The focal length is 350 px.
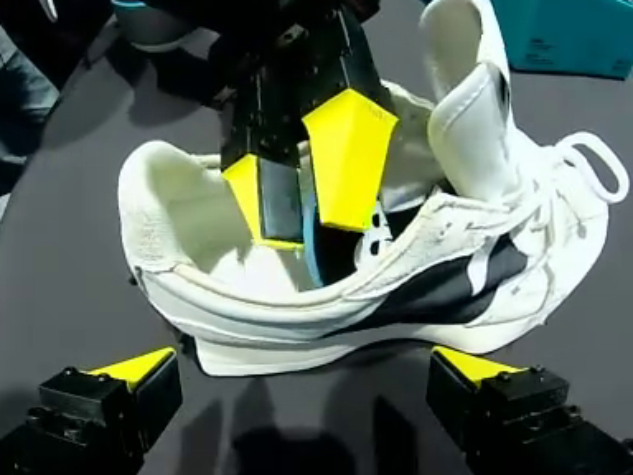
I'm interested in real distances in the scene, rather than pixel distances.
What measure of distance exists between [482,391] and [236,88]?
15.3 centimetres

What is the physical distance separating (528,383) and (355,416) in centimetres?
12.5

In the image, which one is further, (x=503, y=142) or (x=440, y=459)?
(x=440, y=459)

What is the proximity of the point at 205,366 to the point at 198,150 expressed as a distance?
19.0 centimetres

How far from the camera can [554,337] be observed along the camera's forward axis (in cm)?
18.3

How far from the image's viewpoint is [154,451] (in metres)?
0.158

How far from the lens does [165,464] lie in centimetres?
15.5

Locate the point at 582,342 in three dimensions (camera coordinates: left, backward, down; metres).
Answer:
(-0.181, -0.178, 0.072)

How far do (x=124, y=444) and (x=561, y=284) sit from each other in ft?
0.682

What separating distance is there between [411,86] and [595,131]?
0.231m

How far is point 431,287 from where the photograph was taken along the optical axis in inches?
5.06

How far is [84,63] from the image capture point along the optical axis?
0.440 metres

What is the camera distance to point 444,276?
128mm

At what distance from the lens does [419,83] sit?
1.098ft

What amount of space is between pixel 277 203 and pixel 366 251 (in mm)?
36

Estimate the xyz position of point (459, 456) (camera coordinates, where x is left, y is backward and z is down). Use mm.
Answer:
(-79, -153, 120)

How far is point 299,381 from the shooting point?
0.183 m

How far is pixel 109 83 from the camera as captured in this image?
384 mm

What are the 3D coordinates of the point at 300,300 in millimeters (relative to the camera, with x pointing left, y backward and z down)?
(5, -114, 21)

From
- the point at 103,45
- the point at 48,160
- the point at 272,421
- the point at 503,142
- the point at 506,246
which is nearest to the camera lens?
the point at 503,142

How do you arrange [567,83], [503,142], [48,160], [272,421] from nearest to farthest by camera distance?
[503,142] < [272,421] < [48,160] < [567,83]

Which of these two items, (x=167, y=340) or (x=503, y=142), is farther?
(x=167, y=340)
